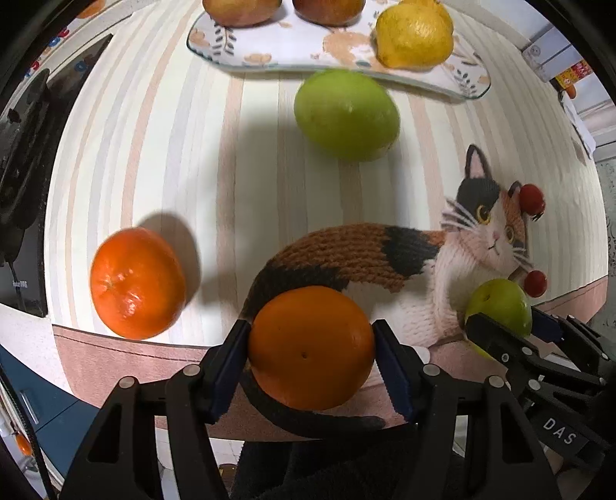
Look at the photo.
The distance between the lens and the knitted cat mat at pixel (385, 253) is 147 millimetres.
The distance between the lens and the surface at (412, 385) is 67 millimetres.
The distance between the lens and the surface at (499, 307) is 109 millimetres.
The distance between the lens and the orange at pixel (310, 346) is 93 millimetres.
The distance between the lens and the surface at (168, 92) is 133 millimetres.
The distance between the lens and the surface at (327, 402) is 94 millimetres.
